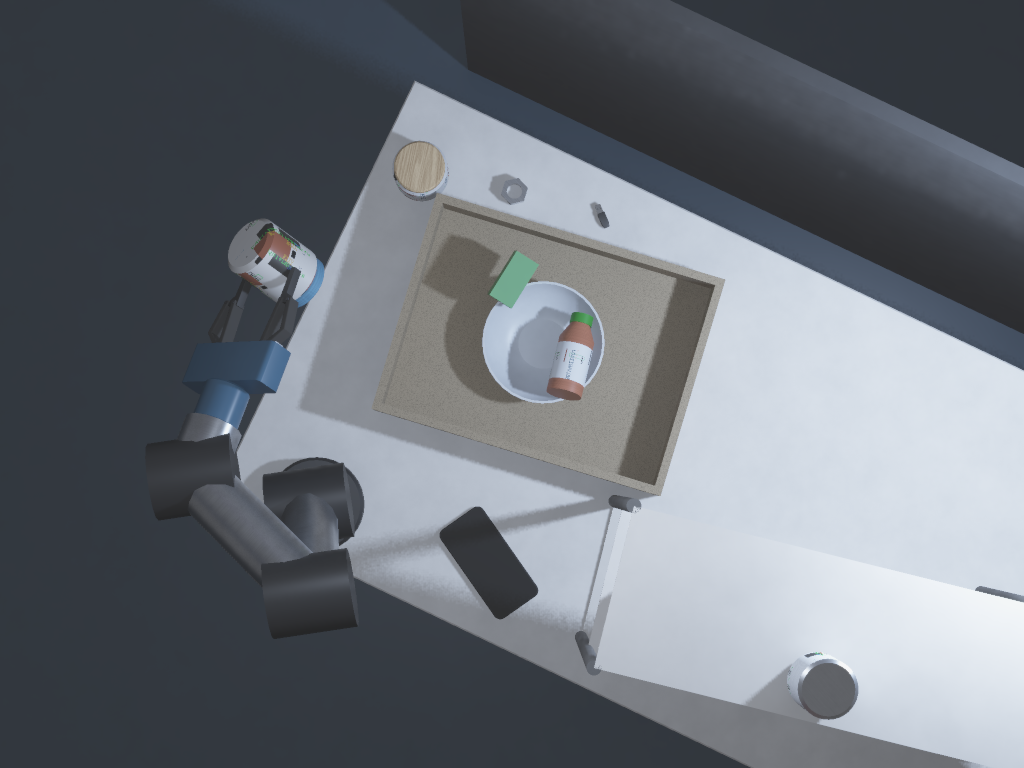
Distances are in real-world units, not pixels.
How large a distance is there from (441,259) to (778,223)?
39.82 inches

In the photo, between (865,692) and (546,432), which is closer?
(865,692)

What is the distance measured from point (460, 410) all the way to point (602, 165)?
38.35 inches

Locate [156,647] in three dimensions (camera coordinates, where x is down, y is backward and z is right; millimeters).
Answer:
(439, -4416, -592)

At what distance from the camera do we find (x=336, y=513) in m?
3.383

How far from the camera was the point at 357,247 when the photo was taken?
11.795 feet

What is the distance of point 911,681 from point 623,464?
695 mm

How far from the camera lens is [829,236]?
4.379 m

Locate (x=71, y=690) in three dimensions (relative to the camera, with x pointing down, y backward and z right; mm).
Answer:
(510, -4414, -733)

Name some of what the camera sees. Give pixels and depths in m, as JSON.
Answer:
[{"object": "bowl", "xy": [535, 338], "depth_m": 3.584}, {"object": "phone", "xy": [488, 562], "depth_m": 3.572}]

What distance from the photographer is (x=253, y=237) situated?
339.1cm

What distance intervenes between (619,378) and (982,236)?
55.6cm

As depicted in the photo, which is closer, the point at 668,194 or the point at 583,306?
the point at 583,306

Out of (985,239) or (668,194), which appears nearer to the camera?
(985,239)

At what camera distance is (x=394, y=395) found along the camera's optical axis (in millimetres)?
3585

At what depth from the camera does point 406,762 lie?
4409mm

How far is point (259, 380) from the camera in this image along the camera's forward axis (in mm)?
3303

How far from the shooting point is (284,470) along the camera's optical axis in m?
3.552
